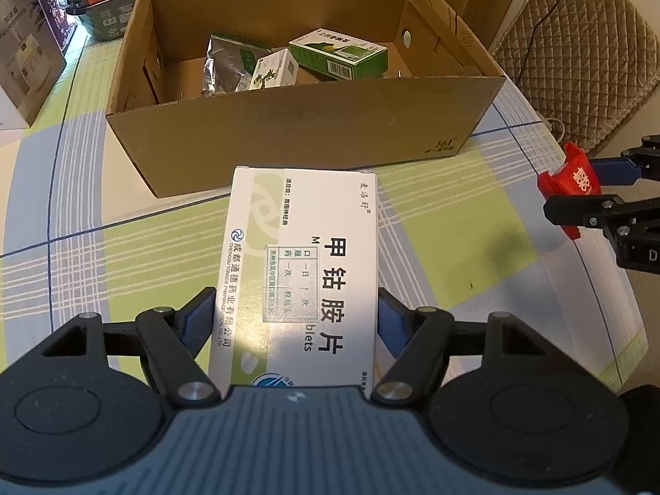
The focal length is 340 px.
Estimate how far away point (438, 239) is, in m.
0.32
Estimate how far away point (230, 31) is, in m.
0.39
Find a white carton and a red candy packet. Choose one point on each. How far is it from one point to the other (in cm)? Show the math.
White carton: pixel (298, 273), depth: about 14.3 cm
Red candy packet: pixel (574, 176), depth: about 15.5 cm
Gap in the image plane: about 17.5 cm
Depth gap = 15.5 - 14.3 = 1.2 cm
Straight-line distance = sqrt(gap in the image plane^2 + depth gap^2) = sqrt(17.5^2 + 1.2^2) = 17.5 cm
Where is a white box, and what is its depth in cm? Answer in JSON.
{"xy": [275, 70], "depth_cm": 32.6}
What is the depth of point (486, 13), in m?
0.77
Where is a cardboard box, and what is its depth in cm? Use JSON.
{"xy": [187, 142], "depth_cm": 25.5}
